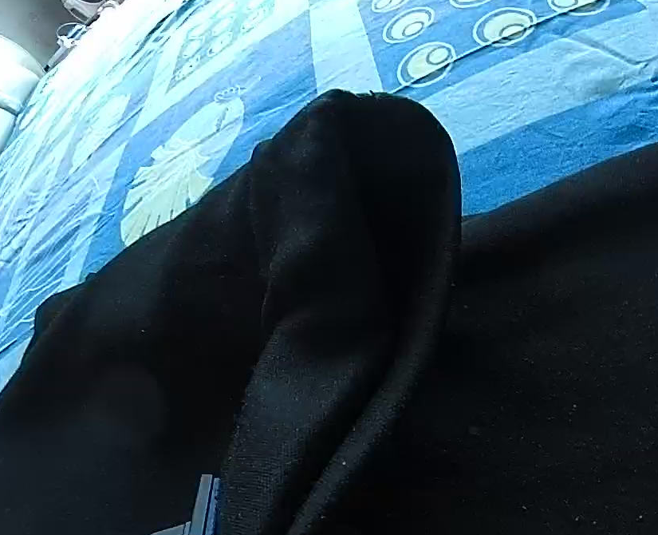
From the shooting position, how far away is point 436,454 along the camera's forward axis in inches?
4.40

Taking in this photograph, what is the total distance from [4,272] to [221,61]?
41.4 cm

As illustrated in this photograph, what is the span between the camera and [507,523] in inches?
3.79

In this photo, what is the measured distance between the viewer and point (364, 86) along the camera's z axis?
25.5 centimetres

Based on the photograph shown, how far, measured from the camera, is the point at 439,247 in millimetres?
107

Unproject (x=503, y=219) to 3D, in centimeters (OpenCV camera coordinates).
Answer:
(4.6, -1.4, 12.2)

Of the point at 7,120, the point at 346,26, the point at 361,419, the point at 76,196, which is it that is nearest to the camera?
the point at 361,419

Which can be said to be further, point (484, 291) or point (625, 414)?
point (484, 291)

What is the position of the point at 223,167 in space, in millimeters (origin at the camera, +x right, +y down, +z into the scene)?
(-64, -64, 297)

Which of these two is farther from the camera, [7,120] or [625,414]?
[7,120]

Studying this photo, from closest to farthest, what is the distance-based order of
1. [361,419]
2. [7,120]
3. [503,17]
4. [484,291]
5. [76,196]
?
[361,419] → [484,291] → [503,17] → [76,196] → [7,120]

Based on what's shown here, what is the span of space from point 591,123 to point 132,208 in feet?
1.02

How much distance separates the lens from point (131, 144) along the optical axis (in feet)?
1.46

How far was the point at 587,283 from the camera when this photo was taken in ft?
0.36

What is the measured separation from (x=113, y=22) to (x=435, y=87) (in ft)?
4.25

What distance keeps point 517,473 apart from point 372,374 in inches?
1.74

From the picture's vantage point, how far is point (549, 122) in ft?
0.56

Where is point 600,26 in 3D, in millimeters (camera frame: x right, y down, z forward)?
(126, -115, 179)

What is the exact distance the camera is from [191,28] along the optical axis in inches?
22.08

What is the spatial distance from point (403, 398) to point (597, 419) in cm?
4.9

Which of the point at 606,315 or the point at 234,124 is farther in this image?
the point at 234,124

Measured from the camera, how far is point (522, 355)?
11.3cm

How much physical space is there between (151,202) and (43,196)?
38.8 centimetres
